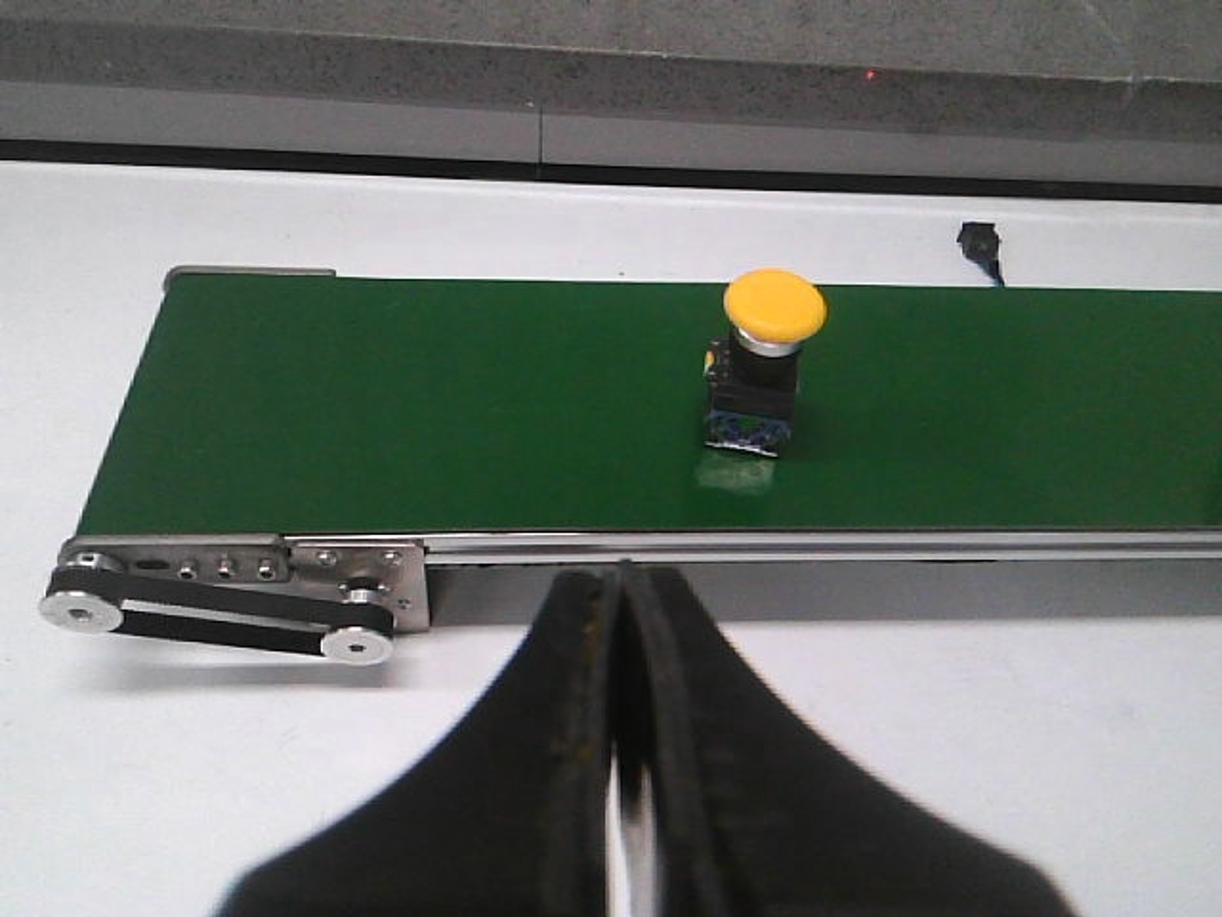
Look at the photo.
estimated width of the yellow button (inches) ... 1.5
depth to the yellow button (inches) ... 13.9
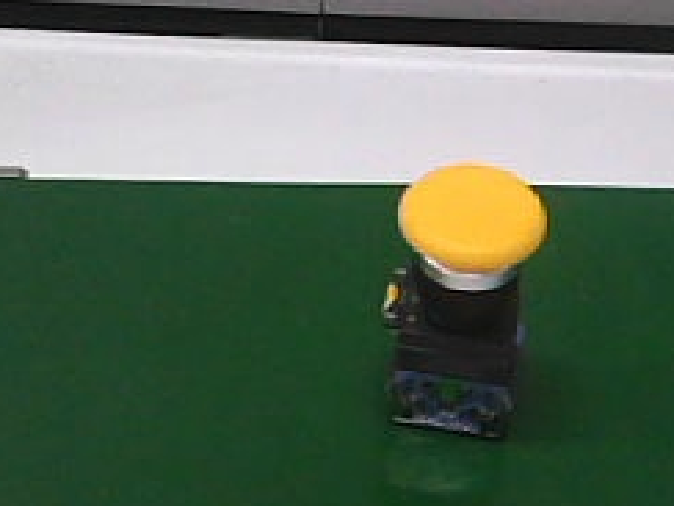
depth to the yellow button at (473, 217) (inches) ... 13.3
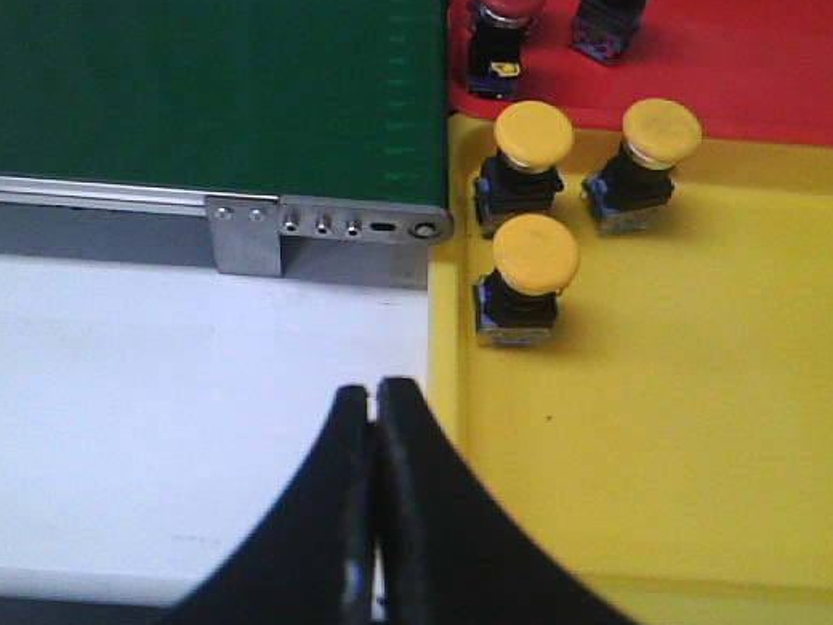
depth to the yellow tray at (688, 446) (inches) ... 14.6
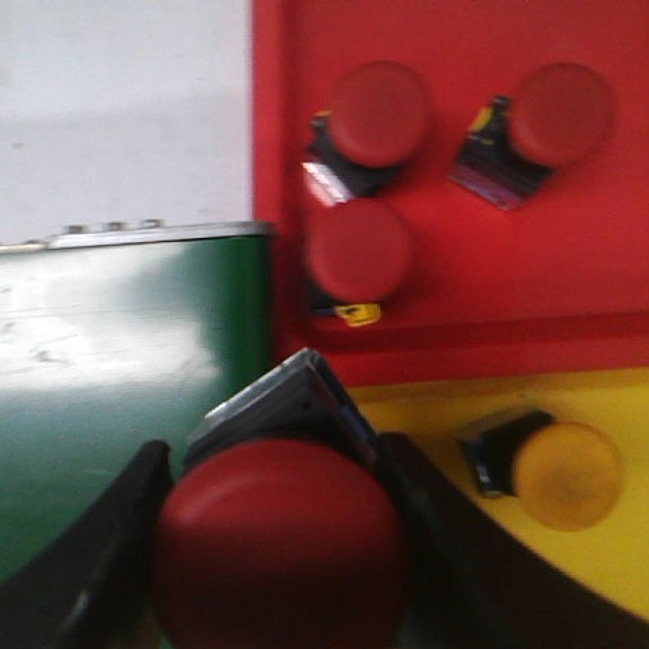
depth to the red tray at (588, 277) (inches) ... 12.2
